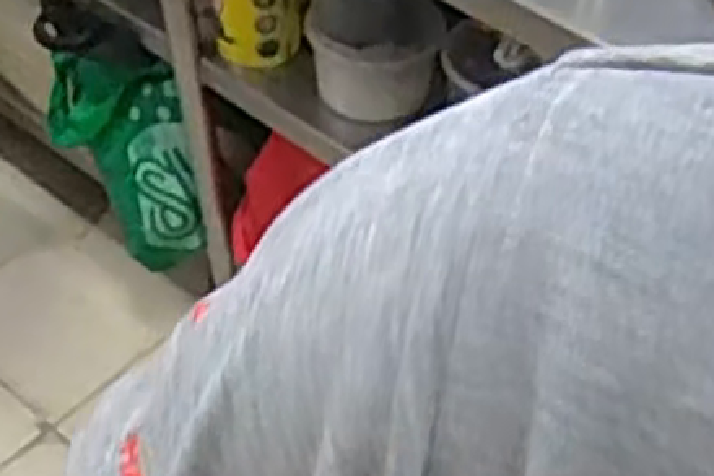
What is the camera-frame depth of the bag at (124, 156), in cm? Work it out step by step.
Edges: (106, 53), (148, 269)
Real size across the view ≈ 29.2 cm
Size in pixels = √((148 - 106)² + (269 - 53)²) = 220 px
Focal length ≈ 1180 px
Depth = focal length · real size / size in pixels = 1180 · 29.2 / 220 = 156.6 cm
